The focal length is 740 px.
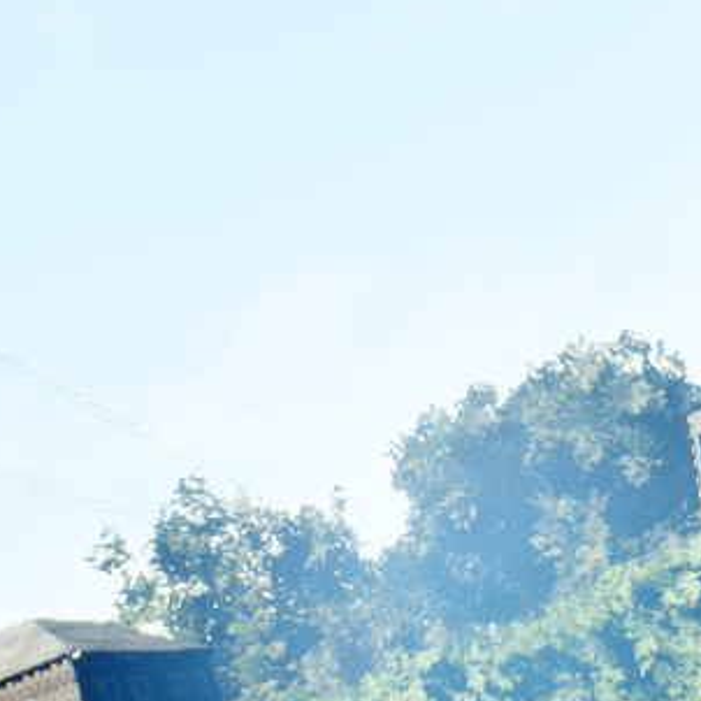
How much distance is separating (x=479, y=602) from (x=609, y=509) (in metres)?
18.3

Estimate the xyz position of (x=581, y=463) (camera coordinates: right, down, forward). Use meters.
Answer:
(20.08, 10.02, 61.41)

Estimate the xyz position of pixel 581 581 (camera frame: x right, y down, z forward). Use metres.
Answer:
(10.36, 10.41, 30.82)

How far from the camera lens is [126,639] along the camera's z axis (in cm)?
2801

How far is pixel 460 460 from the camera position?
5695 cm

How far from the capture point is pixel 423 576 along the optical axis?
180 ft

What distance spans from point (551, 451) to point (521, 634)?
55.3 m

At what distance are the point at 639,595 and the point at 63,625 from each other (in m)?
24.3

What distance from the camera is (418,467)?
2487 inches

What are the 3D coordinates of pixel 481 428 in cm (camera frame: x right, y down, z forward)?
(1103, 686, 6026)

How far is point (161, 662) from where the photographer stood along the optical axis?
92.0 ft

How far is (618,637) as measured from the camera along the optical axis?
28.2ft

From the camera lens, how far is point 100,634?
1080 inches

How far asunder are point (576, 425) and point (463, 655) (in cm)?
5679

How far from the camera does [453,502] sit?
52696 mm

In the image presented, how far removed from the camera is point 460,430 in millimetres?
55332

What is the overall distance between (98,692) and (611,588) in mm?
20108
